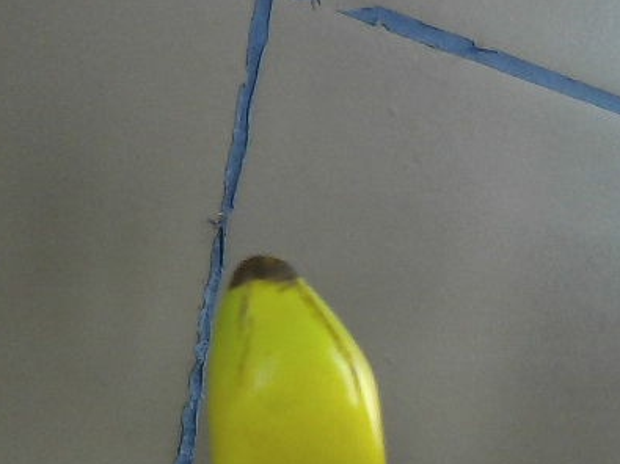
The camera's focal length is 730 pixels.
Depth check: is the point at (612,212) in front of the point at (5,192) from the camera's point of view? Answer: No
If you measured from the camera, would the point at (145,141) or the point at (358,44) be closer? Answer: Depth-wise, of the point at (145,141) and the point at (358,44), the nearer is the point at (145,141).
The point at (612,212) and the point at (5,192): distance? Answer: A string stretched from the point at (612,212) to the point at (5,192) would measure 359 millimetres.
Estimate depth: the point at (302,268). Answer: The estimated depth of the point at (302,268) from the camera is 345 millimetres.
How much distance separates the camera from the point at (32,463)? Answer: Relative to the camera, the point at (32,463) sits at a depth of 284 millimetres.
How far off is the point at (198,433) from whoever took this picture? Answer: The point at (198,433) appears at a camera distance of 324 millimetres.
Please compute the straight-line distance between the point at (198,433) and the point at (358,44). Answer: Between the point at (198,433) and the point at (358,44), the distance is 195 millimetres.
